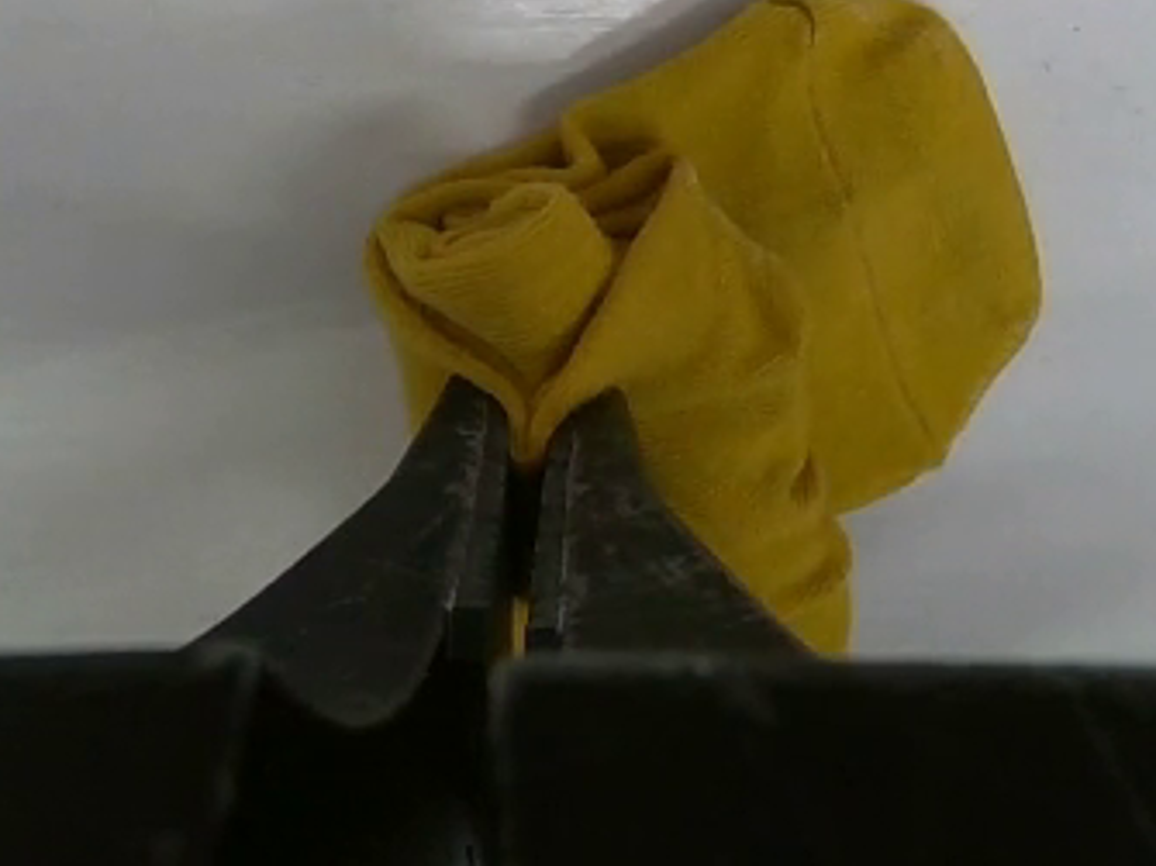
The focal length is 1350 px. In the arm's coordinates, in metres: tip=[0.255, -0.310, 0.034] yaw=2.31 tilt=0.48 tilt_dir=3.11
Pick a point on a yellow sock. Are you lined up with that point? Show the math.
Yellow sock: pixel (771, 239)
Spot straight below the gripper: (477, 289)
Error right in the image ≈ 0.035 m
Error up in the image ≈ 0.006 m
Image right, in the arm's axes = (cos(yaw), sin(yaw)) = (cos(2.31), sin(2.31)) = (-0.674, 0.739)
Image up, in the arm's axes = (-sin(yaw), cos(yaw)) = (-0.739, -0.674)
Move = error right × image right + error up × image up = 0.035 × (-0.674, 0.739) + 0.006 × (-0.739, -0.674) = (-0.028, 0.022) m
New position = tip + move = (0.255, -0.310) + (-0.028, 0.022) = (0.227, -0.288) m
Length of the move = √((-0.028)² + 0.022²) = 0.036 m
Lined up (within 0.02 m)? 0.036 ≥ 0.02, so no
